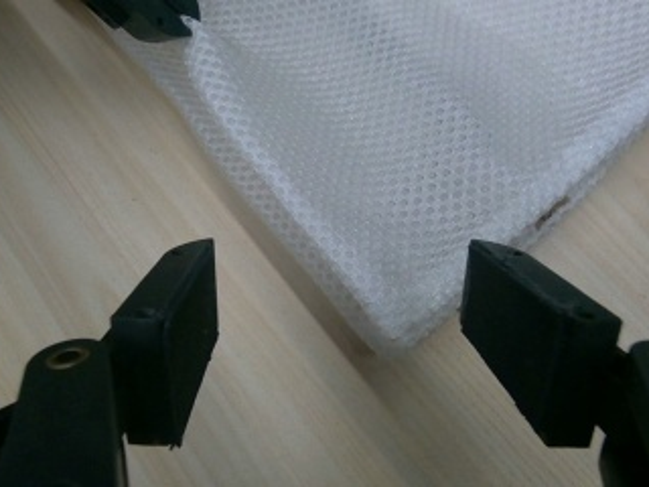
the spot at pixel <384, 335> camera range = 6.0 in
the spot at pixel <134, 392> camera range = 2.7 in
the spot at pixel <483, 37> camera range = 6.9 in
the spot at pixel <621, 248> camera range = 6.2 in
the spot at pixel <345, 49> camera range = 7.1 in
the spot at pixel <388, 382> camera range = 6.1 in
